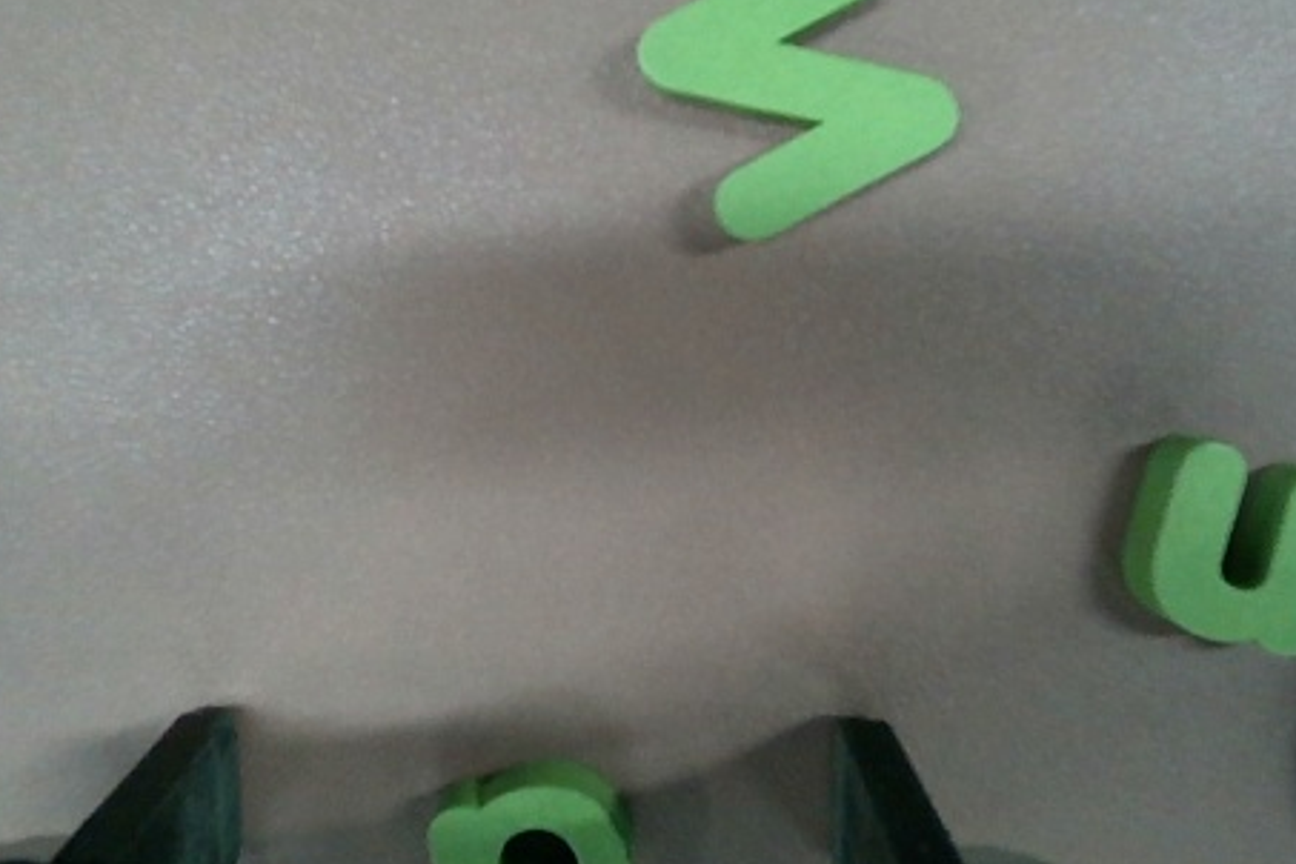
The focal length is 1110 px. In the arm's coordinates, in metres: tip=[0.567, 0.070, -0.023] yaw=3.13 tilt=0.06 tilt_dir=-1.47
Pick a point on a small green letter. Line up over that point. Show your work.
Small green letter: pixel (530, 842)
Going straight down, the gripper lands at: (537, 780)
Offset right in the image: about 0.000 m
Offset up in the image: about -0.001 m
Image right, in the arm's axes = (cos(yaw), sin(yaw)) = (cos(3.13), sin(3.13)) = (-1.000, 0.012)
Image up, in the arm's axes = (-sin(yaw), cos(yaw)) = (-0.012, -1.000)
Move = offset right * image right + offset up * image up = 0.000 * (-1.000, 0.012) + (-0.001) * (-0.012, -1.000) = (0.000, 0.001) m
Target = tip + move = (0.567, 0.070) + (0.000, 0.001) = (0.567, 0.071) m
Length of the move = sqrt(0.000^2 + 0.001^2) = 0.001 m
Lined up before moving (within 0.02 m)? 0.001 < 0.02, so yes
